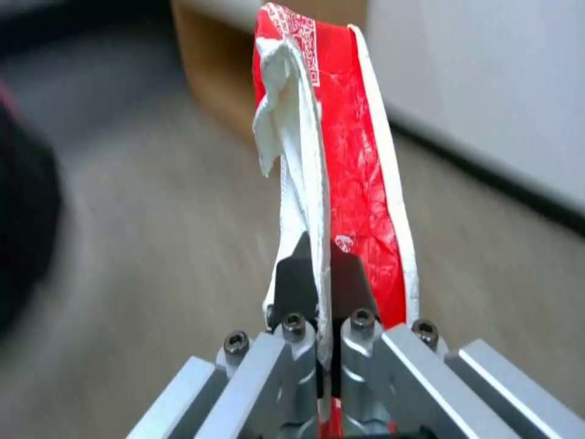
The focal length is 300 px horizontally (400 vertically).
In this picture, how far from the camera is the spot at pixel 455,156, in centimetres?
Approx. 72.8 cm
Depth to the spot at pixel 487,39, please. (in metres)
Approx. 0.594 m
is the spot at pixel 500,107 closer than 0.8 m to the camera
Yes
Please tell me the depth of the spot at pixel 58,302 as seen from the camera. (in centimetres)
Approx. 54.8 cm
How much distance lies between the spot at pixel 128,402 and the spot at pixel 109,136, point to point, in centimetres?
Approx. 62.3 cm
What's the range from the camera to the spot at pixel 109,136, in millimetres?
Approx. 855 mm
